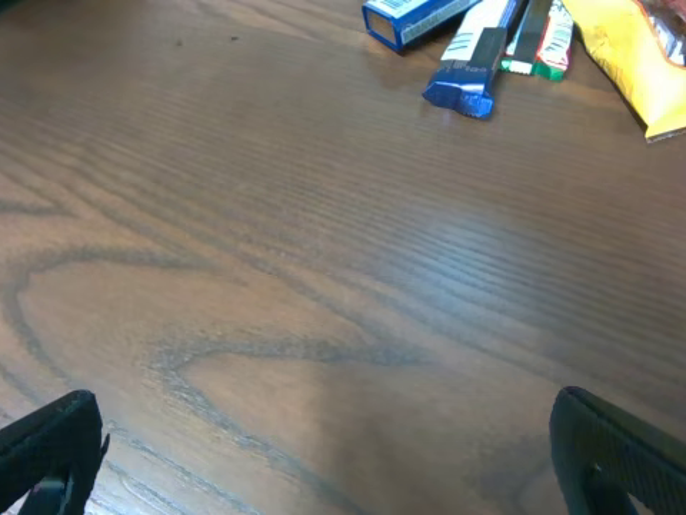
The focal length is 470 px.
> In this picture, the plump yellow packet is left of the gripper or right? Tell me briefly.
Looks like right.
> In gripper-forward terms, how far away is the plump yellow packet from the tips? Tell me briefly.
Approximately 168 millimeters.
